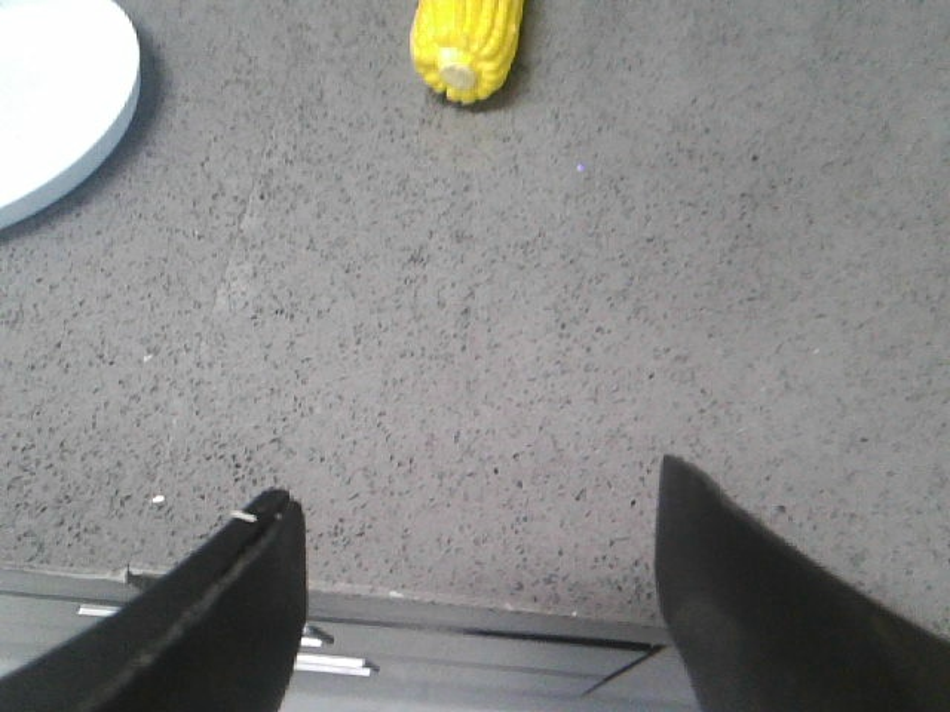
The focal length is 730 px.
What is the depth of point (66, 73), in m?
0.389
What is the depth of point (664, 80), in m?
0.379
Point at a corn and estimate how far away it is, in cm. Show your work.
Location: (463, 40)
Edge pixels: (411, 51), (515, 51)
Size in pixels = 515 − 411 = 104 px
Real size ≈ 5.0 cm
Depth = focal length × real size / size in pixels = 730 × 5.0 / 104 = 35.1 cm
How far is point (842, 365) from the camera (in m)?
0.295
